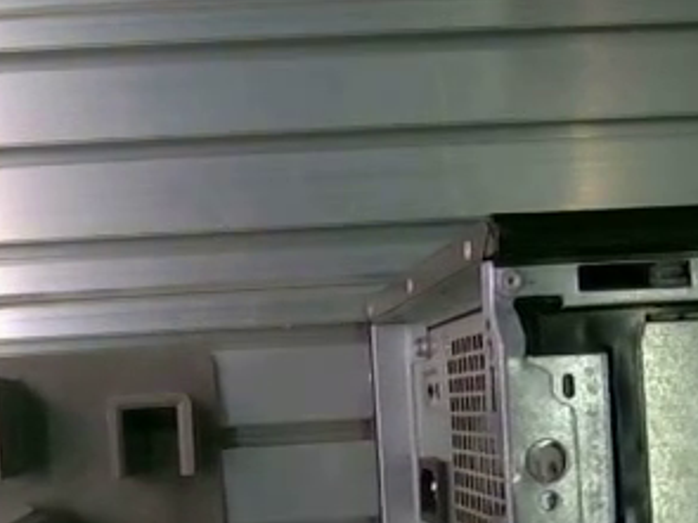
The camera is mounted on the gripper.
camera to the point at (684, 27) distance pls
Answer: 43.1 centimetres
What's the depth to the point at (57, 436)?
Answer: 35.8 centimetres
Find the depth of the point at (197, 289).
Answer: 38.1 centimetres
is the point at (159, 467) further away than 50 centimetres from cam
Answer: no
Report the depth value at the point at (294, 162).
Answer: 39.6 centimetres
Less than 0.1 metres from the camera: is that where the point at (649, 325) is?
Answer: no
